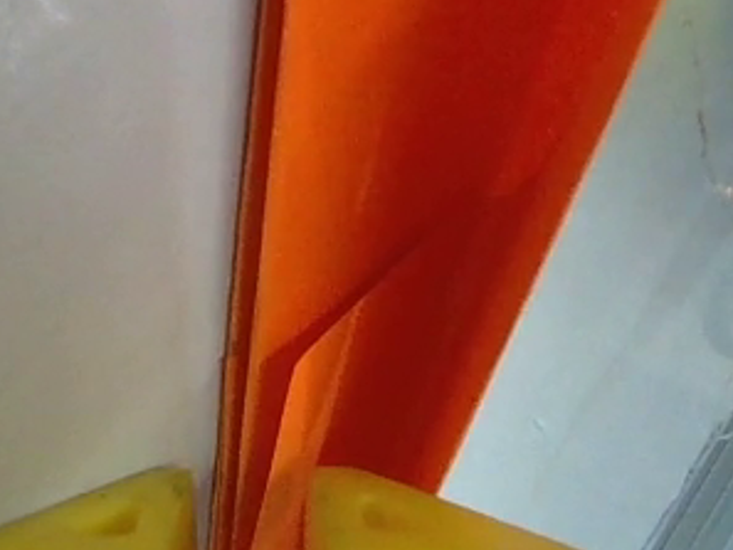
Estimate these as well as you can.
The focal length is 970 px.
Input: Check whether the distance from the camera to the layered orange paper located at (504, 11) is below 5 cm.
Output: no
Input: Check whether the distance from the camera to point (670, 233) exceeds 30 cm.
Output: no
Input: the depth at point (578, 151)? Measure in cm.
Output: 12.3 cm
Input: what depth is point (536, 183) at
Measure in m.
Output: 0.120 m
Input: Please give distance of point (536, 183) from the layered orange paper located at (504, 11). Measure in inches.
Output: 1.0 in
